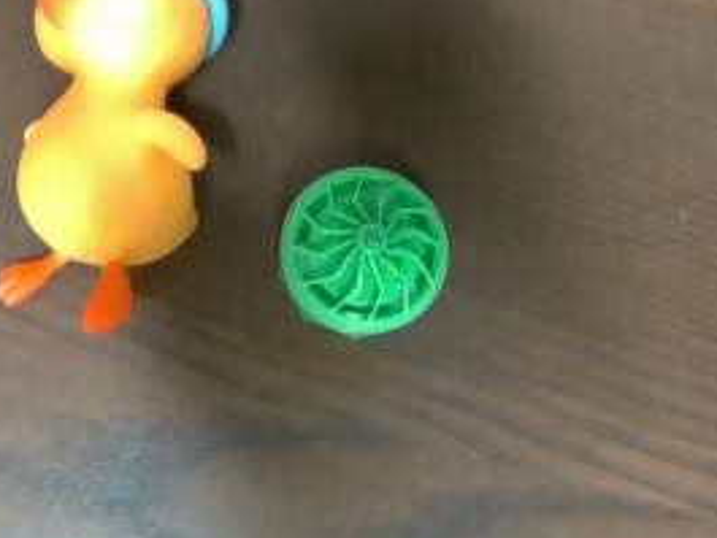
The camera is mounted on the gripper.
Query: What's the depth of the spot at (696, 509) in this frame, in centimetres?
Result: 29.7 centimetres or so.
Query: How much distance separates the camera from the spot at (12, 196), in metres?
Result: Maybe 0.279 metres.
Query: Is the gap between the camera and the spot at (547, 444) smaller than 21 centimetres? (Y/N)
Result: N
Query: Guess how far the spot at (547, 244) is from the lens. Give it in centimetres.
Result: 30.5 centimetres.
